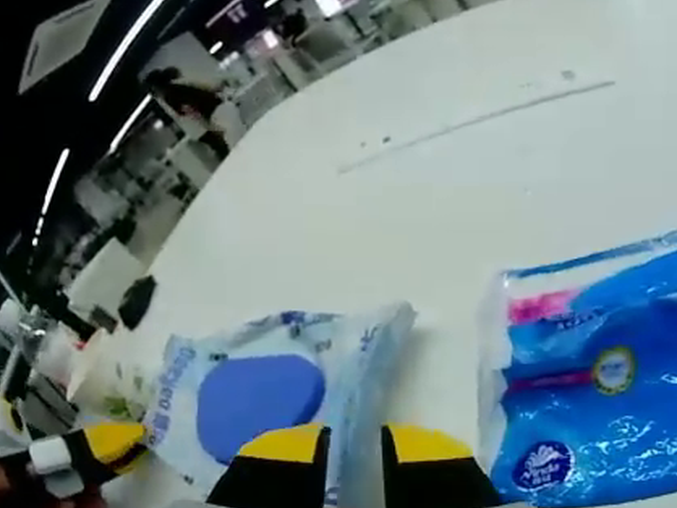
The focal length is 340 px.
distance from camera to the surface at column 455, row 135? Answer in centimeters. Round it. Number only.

28

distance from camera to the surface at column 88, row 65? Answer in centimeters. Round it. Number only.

287

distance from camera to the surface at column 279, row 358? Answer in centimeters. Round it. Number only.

20

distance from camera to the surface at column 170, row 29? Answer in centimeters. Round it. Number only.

310

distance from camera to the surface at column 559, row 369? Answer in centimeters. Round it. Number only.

10

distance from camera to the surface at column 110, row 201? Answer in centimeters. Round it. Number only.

396

